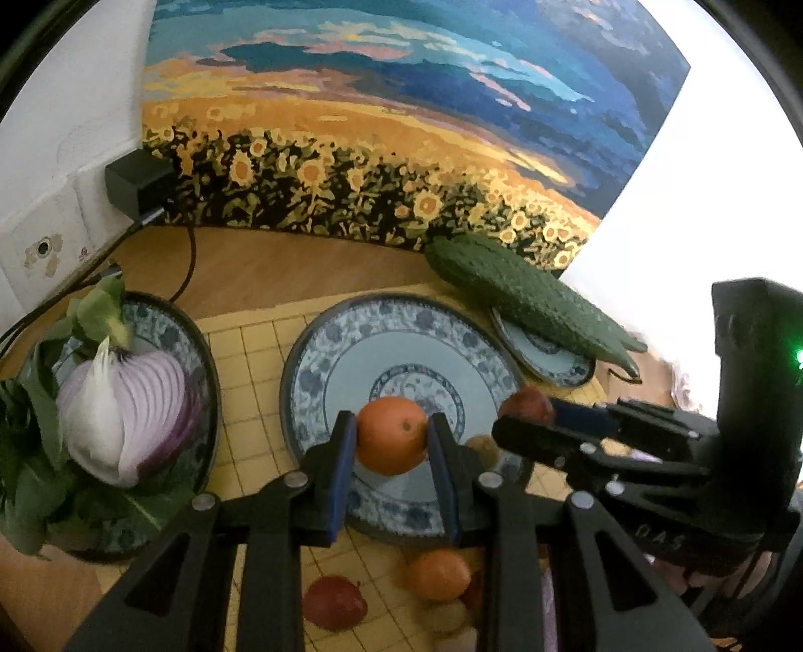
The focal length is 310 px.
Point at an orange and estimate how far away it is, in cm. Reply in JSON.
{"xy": [393, 435], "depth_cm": 11.6}
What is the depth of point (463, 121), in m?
0.20
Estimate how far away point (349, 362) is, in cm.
19.9
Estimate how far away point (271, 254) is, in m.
0.25
